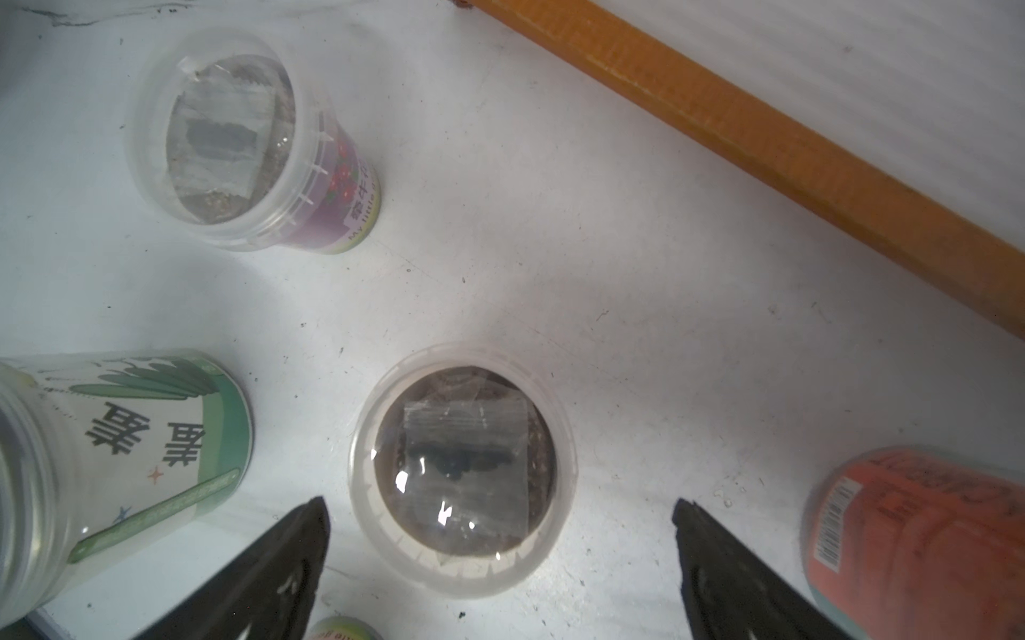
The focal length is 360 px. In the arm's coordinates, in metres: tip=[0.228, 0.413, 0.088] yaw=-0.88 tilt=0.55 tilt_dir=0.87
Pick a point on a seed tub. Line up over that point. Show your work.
Seed tub: pixel (463, 471)
Going straight down, the gripper lands at: (503, 509)
Error right in the picture ≈ -0.012 m
Error up in the picture ≈ 0.009 m
Picture right, in the arm's axes = (cos(yaw), sin(yaw)) = (cos(-0.88), sin(-0.88)) = (0.637, -0.771)
Picture up, in the arm's axes = (-sin(yaw), cos(yaw)) = (0.771, 0.637)
Move = error right · picture right + error up · picture up = -0.012 · (0.637, -0.771) + 0.009 · (0.771, 0.637) = (-0.001, 0.015) m
New position = tip + move = (0.228, 0.413) + (-0.001, 0.015) = (0.227, 0.428) m
Length of the move = √((-0.001)² + 0.015²) = 0.015 m
Lined up to begin with (within 0.02 m)? 0.015 < 0.02, so yes
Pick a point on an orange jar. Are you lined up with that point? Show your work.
Orange jar: pixel (914, 549)
Going straight down, the gripper lands at: (503, 509)
Error right in the picture ≈ 0.124 m
Error up in the picture ≈ -0.013 m
Picture right, in the arm's axes = (cos(yaw), sin(yaw)) = (cos(-0.88), sin(-0.88)) = (0.637, -0.771)
Picture up, in the arm's axes = (-sin(yaw), cos(yaw)) = (0.771, 0.637)
Move = error right · picture right + error up · picture up = 0.124 · (0.637, -0.771) + (-0.013) · (0.771, 0.637) = (0.069, -0.104) m
New position = tip + move = (0.228, 0.413) + (0.069, -0.104) = (0.297, 0.309) m
Length of the move = √(0.069² + (-0.104)²) = 0.125 m
Lined up (within 0.02 m)? 0.125 ≥ 0.02, so no
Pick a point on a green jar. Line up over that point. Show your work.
Green jar: pixel (111, 471)
Going straight down, the gripper lands at: (503, 509)
Error right in the picture ≈ -0.139 m
Error up in the picture ≈ 0.002 m
Picture right, in the arm's axes = (cos(yaw), sin(yaw)) = (cos(-0.88), sin(-0.88)) = (0.637, -0.771)
Picture up, in the arm's axes = (-sin(yaw), cos(yaw)) = (0.771, 0.637)
Move = error right · picture right + error up · picture up = -0.139 · (0.637, -0.771) + 0.002 · (0.771, 0.637) = (-0.087, 0.108) m
New position = tip + move = (0.228, 0.413) + (-0.087, 0.108) = (0.141, 0.521) m
Length of the move = √((-0.087)² + 0.108²) = 0.139 m
Lined up to begin with (within 0.02 m)? 0.139 ≥ 0.02, so no
